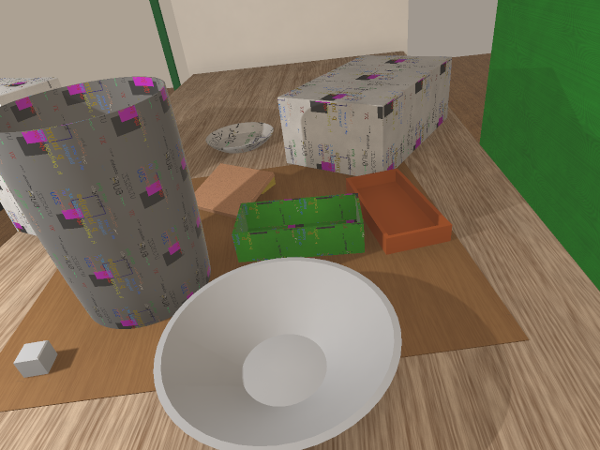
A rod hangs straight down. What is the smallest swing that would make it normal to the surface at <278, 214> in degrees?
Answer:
approximately 90 degrees
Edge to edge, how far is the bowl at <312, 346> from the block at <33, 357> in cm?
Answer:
approximately 11 cm
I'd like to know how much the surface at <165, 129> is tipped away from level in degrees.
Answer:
approximately 90 degrees
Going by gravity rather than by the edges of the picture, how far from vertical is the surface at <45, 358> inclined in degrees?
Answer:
approximately 0 degrees
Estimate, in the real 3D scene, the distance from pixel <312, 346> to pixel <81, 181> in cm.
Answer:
approximately 21 cm
